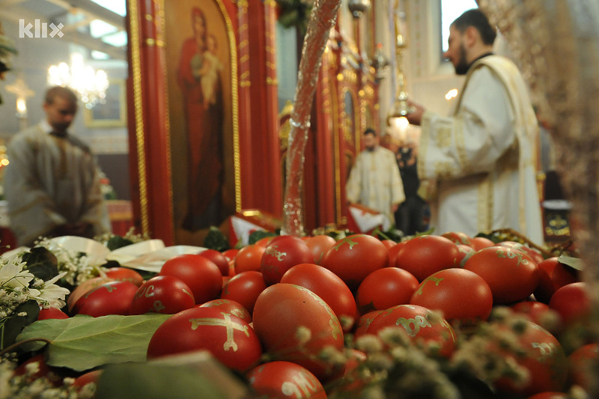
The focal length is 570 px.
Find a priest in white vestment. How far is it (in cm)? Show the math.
Pixel: (483, 141)
Opposite edges: (474, 9), (487, 231)
Size in pixels = sqrt((487 - 474)^2 + (231 - 9)^2) = 222 px
True size: about 105.0 cm
Depth = focal length * true size / size in pixels = 570 * 105.0 / 222 = 269.6 cm
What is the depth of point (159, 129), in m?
3.657
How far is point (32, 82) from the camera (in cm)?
345.8
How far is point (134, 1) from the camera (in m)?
3.492
